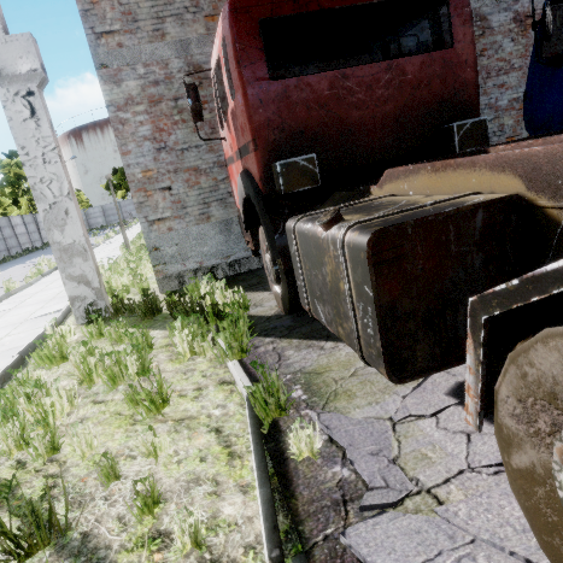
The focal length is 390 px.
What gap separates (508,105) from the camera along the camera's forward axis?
9183 millimetres

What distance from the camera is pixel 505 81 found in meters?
9.04

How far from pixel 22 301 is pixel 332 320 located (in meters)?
10.9

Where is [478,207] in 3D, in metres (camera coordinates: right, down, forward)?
(0.96, -0.37, 1.95)

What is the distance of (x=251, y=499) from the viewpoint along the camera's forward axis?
7.66 feet

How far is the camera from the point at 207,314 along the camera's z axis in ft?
16.4

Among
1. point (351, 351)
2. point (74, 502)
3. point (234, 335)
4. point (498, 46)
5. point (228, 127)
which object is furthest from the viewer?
point (498, 46)

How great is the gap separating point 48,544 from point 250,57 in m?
4.35

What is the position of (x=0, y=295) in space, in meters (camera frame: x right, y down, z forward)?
(-9.49, 0.47, 12.47)

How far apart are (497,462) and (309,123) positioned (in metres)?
3.48

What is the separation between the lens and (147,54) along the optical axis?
6993mm

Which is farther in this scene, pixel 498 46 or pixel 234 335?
pixel 498 46

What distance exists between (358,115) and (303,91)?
69 cm

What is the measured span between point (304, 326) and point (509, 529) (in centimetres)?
304

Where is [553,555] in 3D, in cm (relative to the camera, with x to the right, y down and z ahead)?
(101, 102, 154)

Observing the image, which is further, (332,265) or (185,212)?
(185,212)

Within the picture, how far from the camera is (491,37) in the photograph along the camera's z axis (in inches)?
344

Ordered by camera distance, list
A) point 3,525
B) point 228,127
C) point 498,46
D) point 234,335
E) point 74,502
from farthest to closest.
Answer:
point 498,46
point 228,127
point 234,335
point 74,502
point 3,525

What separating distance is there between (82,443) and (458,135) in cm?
486

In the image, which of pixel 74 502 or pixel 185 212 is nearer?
pixel 74 502

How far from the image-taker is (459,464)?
2.31 meters

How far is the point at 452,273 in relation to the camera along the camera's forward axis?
1.99 m

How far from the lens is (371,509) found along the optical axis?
211cm
